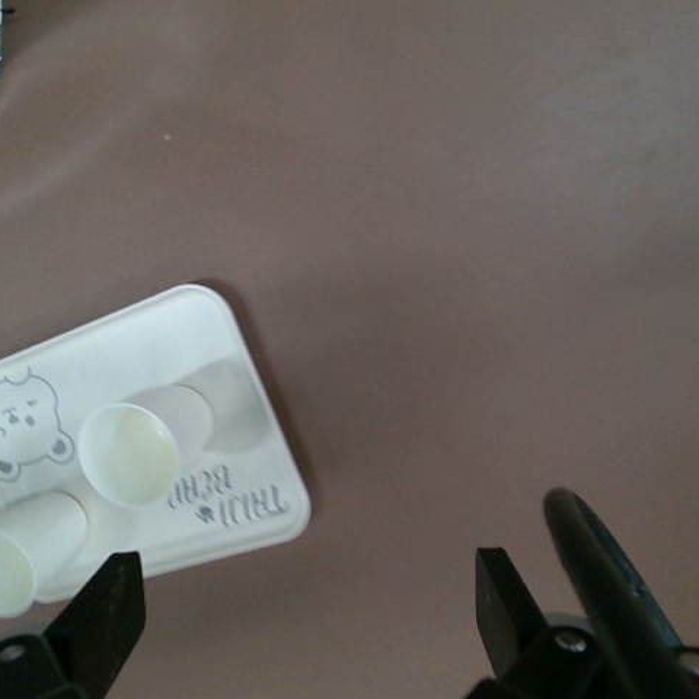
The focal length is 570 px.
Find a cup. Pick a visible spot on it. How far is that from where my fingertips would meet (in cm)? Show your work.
Where the fingertips would meet: at (308, 557), depth ≈ 16.4 cm
Cup: at (3, 557), depth ≈ 42.3 cm
Ahead = object depth − fingertip depth = 42.3 − 16.4 = 25.9 cm
Right of the fingertips ≈ -24.8 cm
Down from the fingertips ≈ 9.6 cm
Straight-line distance = √(ahead² + right² + down²) = √(25.9² + (-24.8)² + 9.6²) = 37.1 cm
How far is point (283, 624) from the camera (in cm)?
49.4
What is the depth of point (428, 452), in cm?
43.4
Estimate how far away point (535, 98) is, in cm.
36.7
